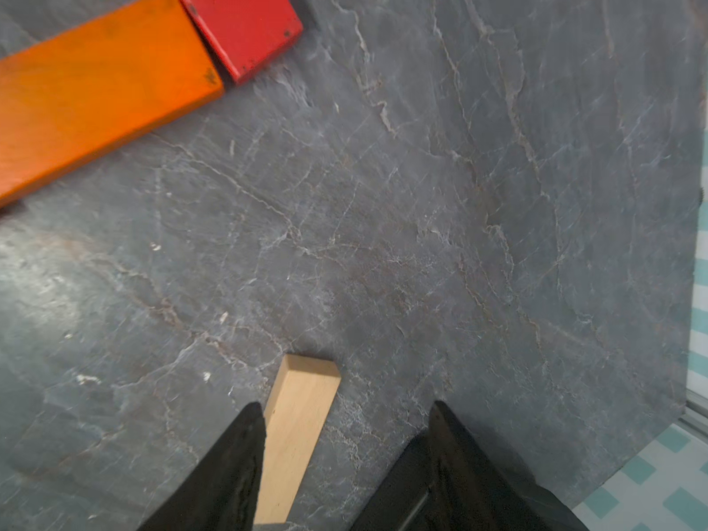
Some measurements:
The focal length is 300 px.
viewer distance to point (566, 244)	21cm
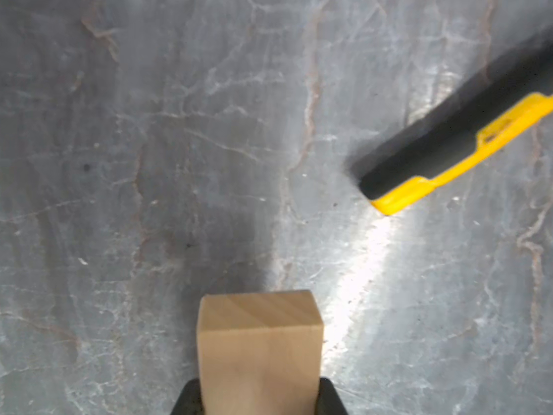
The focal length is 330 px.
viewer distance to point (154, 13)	10cm
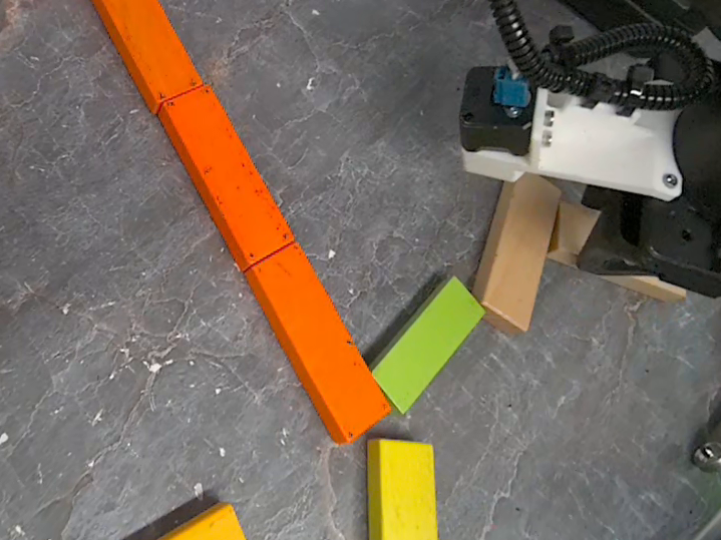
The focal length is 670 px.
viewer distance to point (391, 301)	37cm
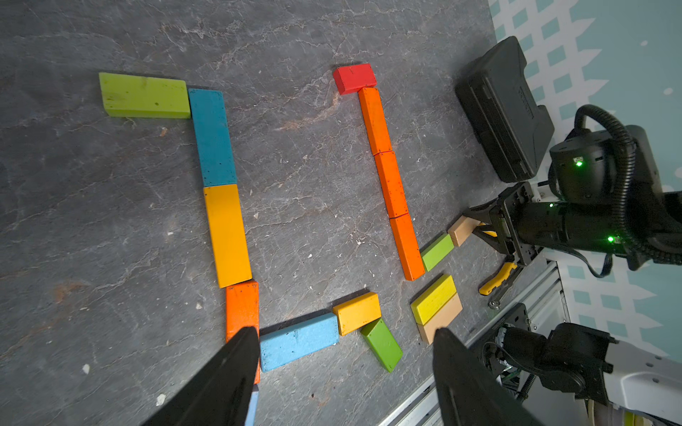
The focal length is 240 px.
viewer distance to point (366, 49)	37cm
